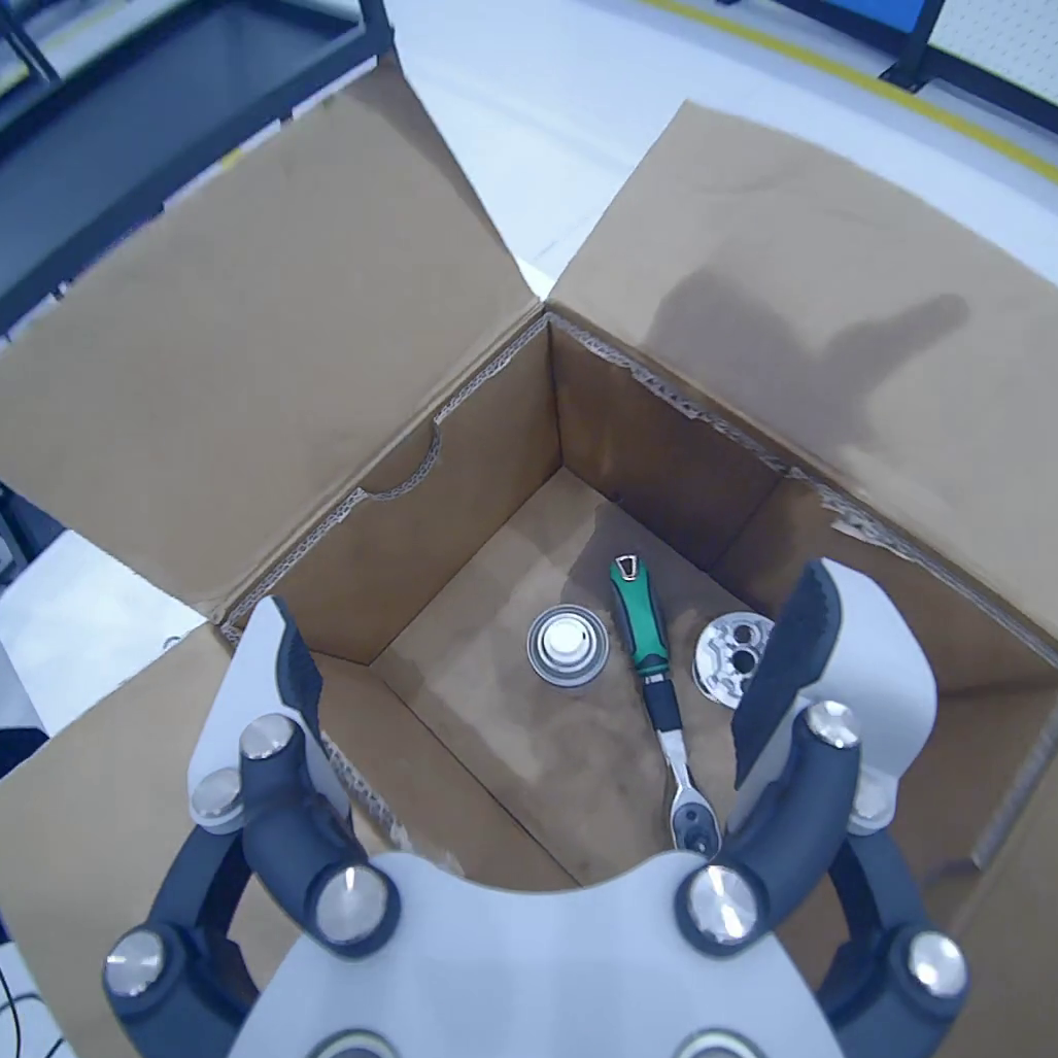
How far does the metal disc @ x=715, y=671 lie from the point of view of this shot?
29.3 centimetres
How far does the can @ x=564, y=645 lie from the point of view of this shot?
32.5 centimetres
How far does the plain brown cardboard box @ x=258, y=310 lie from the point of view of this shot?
19.9 centimetres
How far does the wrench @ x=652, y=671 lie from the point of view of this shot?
32.6 centimetres
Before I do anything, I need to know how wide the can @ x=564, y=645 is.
5.6 centimetres
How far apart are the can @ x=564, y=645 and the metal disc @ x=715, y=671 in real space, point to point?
9.6 centimetres
